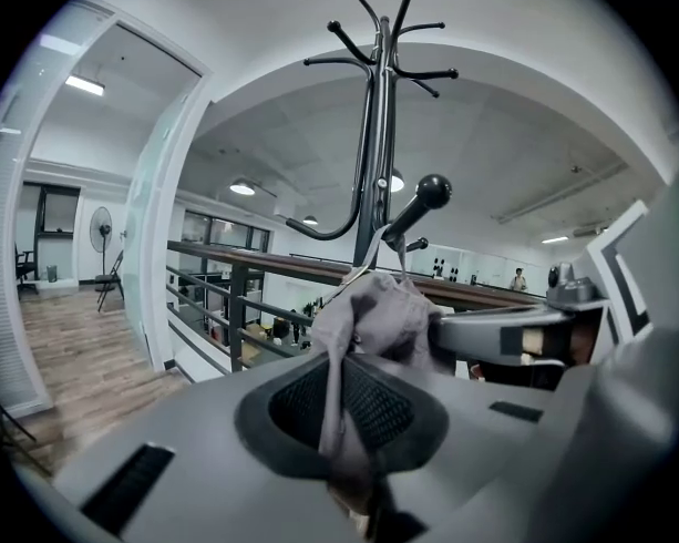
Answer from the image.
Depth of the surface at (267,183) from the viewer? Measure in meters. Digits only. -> 3.953
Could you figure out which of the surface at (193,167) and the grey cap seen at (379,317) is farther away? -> surface at (193,167)
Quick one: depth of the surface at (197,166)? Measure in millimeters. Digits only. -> 2763
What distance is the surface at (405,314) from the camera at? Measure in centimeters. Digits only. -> 13.4
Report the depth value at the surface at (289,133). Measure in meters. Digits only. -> 2.511
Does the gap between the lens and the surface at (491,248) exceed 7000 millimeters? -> no
